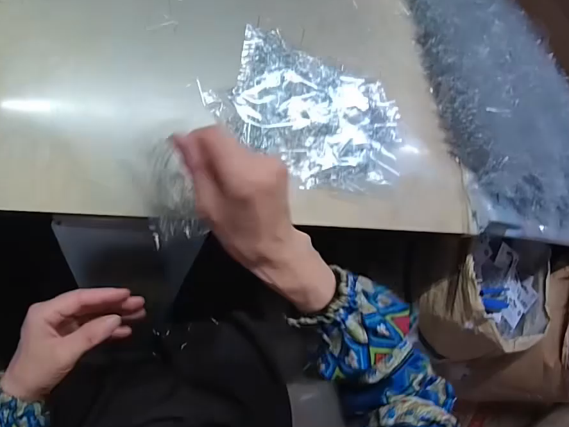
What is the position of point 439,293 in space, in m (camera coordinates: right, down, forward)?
(0.275, 0.133, 0.643)

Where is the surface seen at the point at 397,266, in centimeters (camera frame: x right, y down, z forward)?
(22.4, 10.0, 74.9)

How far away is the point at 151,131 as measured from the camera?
346 mm

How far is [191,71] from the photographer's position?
0.374 meters

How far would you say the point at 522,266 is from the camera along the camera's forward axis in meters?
0.796

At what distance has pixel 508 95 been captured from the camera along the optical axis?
0.518 metres

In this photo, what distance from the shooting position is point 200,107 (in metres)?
0.373

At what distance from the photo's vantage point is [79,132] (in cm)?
32.0

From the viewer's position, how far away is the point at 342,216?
0.431 m

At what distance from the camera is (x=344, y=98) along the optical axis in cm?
43.1

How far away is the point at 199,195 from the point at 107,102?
14.9 centimetres

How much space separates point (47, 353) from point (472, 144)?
1.823 ft

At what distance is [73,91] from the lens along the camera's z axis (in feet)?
1.058

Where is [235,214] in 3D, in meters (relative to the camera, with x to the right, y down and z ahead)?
(-0.034, 0.001, 0.274)

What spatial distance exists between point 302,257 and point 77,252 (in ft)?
0.677

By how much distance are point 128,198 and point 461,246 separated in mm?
547

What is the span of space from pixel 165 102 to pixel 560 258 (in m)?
0.981
